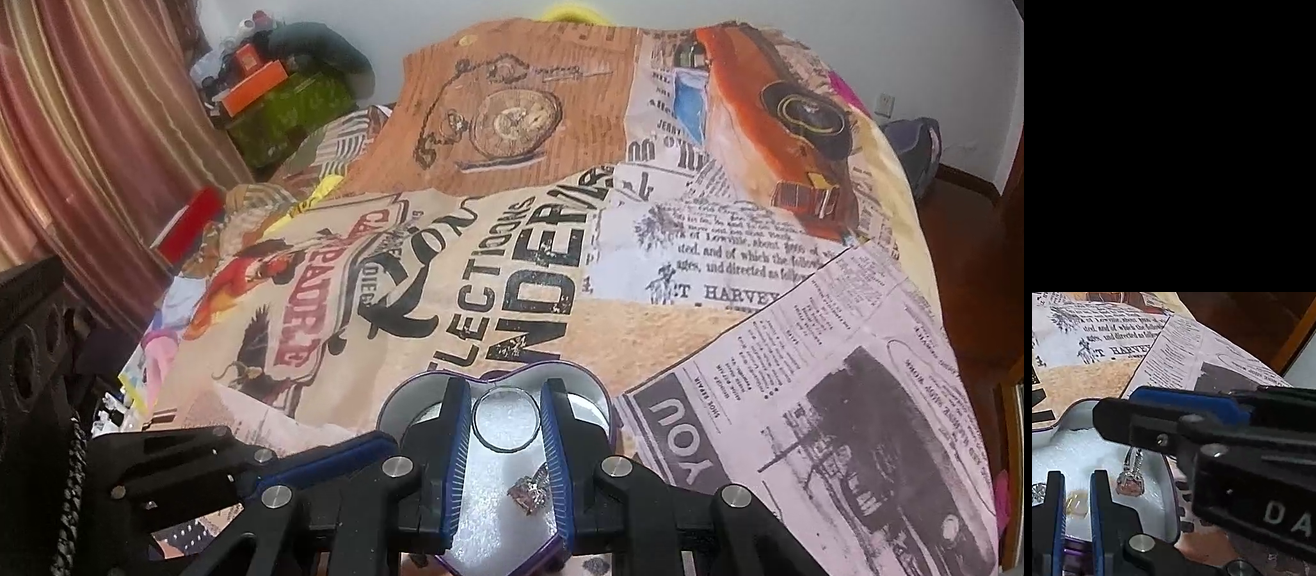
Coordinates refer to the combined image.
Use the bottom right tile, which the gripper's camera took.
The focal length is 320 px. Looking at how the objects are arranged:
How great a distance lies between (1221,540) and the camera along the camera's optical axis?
0.194m

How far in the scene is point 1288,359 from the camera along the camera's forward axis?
122.9 cm

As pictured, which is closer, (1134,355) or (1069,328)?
(1069,328)

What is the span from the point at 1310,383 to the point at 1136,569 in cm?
126.0

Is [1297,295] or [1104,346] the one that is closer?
[1104,346]

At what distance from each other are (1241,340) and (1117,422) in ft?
5.904

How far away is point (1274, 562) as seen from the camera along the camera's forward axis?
0.639 feet

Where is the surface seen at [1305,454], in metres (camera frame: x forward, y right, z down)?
(0.082, 0.036, 0.006)

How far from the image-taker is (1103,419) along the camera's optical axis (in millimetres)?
130

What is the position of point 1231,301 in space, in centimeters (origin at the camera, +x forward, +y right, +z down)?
(208.3, 44.4, -89.5)

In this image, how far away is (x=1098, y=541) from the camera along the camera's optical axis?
0.084 meters

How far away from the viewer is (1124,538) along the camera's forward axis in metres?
0.086

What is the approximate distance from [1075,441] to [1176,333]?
21.3 cm

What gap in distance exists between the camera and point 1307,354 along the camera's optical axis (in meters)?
1.176

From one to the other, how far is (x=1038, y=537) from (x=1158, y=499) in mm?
90

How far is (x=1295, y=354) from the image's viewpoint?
1.212 m

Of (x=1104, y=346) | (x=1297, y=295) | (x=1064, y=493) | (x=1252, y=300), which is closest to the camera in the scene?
(x=1064, y=493)
